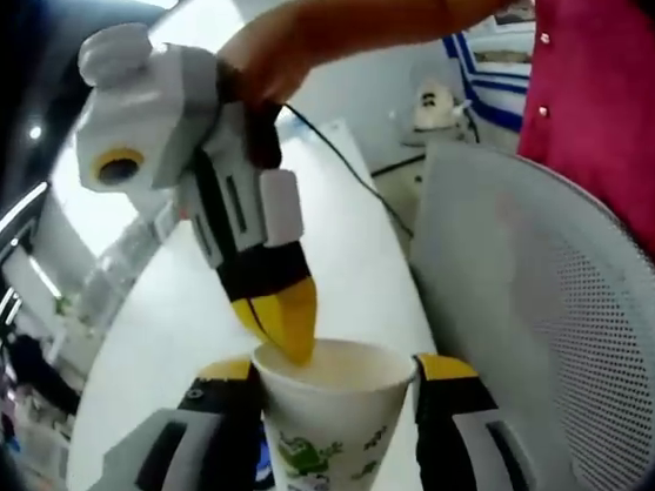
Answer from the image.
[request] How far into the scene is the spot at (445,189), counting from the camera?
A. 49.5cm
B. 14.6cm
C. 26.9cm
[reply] C
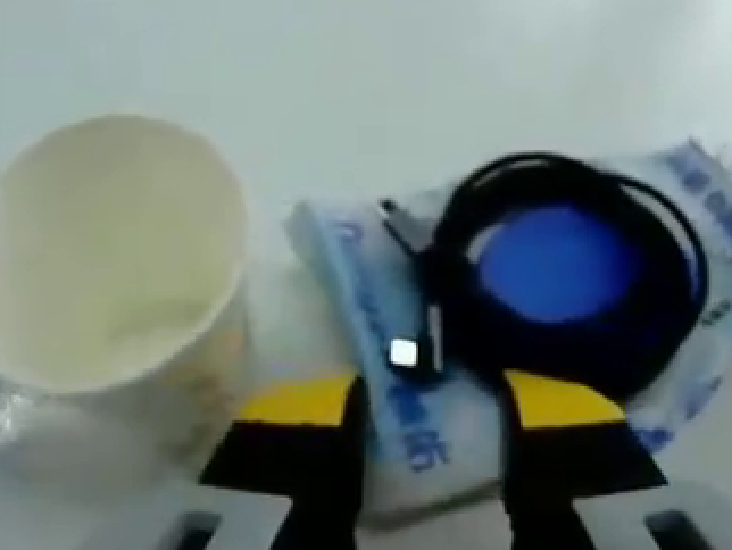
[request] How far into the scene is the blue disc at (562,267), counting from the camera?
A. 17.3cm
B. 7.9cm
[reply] A
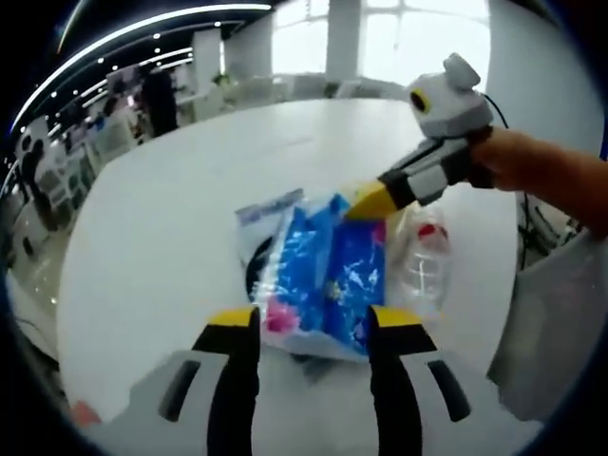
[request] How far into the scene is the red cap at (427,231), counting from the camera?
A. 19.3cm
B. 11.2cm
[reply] A
